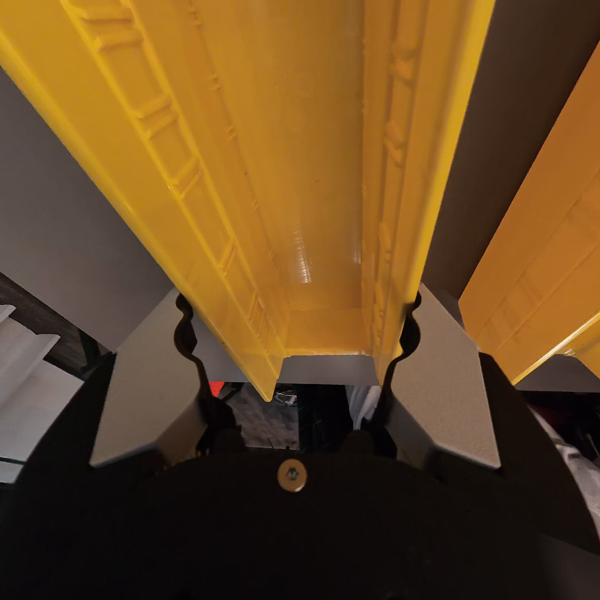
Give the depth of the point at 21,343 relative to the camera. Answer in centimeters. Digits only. 186.1
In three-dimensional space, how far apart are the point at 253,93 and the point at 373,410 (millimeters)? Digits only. 623
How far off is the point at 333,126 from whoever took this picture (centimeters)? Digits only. 14.8
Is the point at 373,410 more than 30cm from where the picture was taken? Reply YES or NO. YES
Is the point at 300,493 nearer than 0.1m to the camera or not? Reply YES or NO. YES
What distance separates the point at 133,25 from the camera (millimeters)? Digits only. 85
